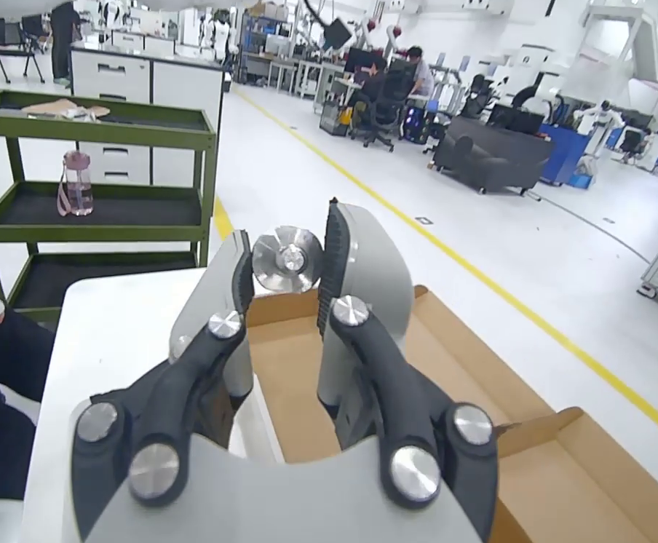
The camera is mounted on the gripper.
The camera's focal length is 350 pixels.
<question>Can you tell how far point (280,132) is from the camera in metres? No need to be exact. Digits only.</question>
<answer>3.9</answer>
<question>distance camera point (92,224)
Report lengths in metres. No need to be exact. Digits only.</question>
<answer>1.0</answer>
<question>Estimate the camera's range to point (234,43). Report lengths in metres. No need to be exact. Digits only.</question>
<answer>5.3</answer>
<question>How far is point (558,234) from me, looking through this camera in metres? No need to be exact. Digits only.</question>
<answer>3.1</answer>
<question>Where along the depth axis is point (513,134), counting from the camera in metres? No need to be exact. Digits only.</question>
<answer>3.3</answer>
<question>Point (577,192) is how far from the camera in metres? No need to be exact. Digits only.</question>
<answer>4.5</answer>
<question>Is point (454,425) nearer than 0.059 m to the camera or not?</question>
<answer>no</answer>
